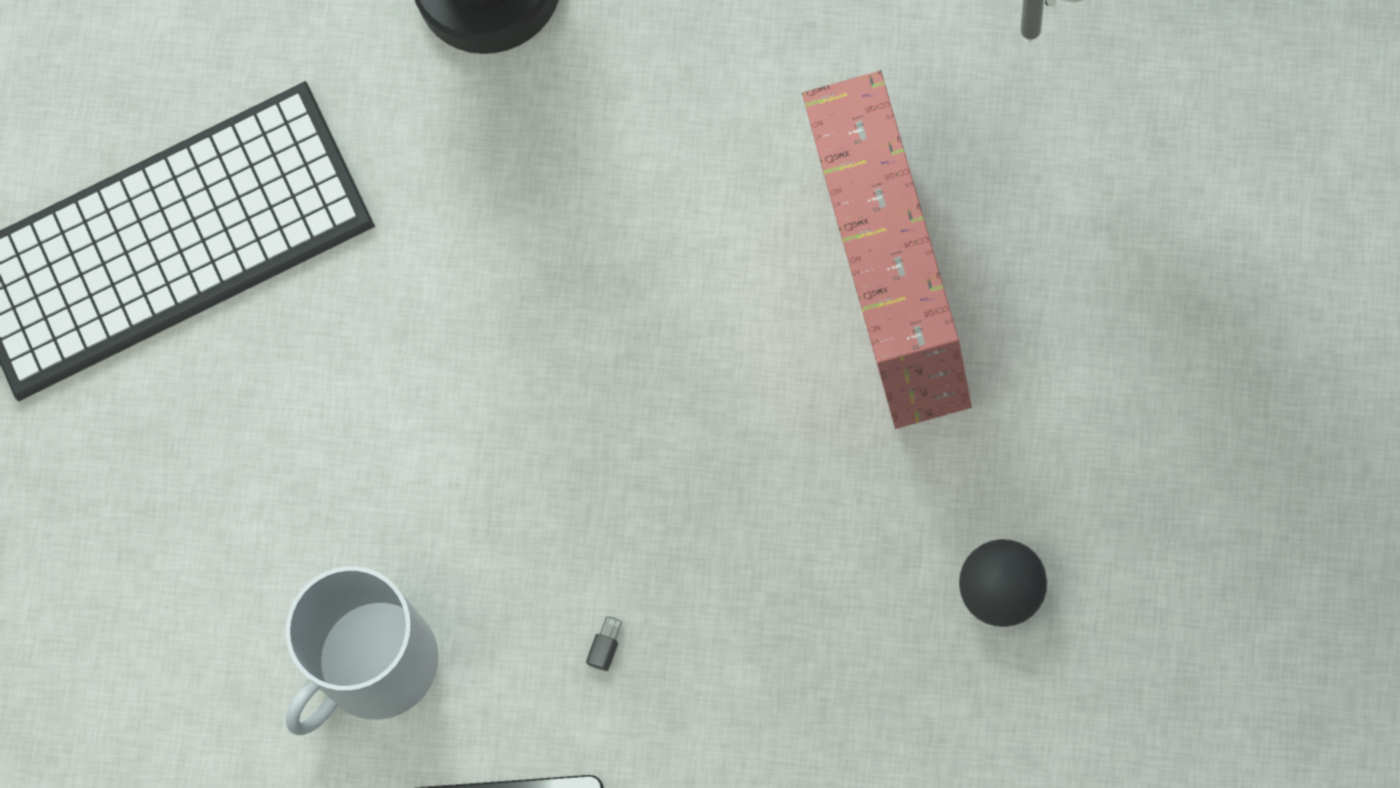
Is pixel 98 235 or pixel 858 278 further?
pixel 98 235

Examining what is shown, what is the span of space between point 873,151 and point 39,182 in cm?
68.1

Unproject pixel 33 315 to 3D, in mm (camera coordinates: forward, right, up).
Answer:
(2785, -505, 59)

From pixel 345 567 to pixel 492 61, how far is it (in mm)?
442

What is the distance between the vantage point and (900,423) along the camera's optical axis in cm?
268.1

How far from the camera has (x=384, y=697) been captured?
262.2cm

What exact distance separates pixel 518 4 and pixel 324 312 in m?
0.28

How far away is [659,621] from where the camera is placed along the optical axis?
2674 millimetres

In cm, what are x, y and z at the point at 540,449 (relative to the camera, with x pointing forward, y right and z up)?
(272.2, -11.8, -4.1)

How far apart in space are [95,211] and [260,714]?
1.360ft

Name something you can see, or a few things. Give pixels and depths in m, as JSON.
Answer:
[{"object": "box", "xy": [888, 249], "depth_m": 2.555}, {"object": "mug", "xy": [358, 648], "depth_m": 2.692}]

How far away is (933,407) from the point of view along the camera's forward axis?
104.89 inches

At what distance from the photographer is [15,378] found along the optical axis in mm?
2775

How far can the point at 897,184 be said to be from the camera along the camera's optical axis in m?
2.57

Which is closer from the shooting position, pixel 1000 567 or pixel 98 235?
pixel 1000 567

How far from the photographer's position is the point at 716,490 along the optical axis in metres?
2.70

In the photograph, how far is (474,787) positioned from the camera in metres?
2.65

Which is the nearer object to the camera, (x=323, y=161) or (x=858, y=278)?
(x=858, y=278)
